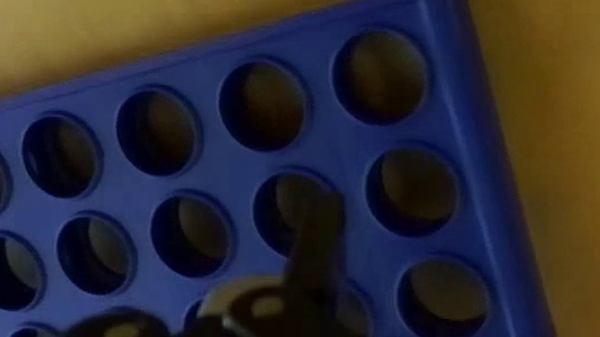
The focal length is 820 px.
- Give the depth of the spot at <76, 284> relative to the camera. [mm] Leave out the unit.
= 265
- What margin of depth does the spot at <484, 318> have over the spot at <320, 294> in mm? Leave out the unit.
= 97
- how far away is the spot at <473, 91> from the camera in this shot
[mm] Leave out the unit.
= 204
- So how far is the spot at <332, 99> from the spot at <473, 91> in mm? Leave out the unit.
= 38
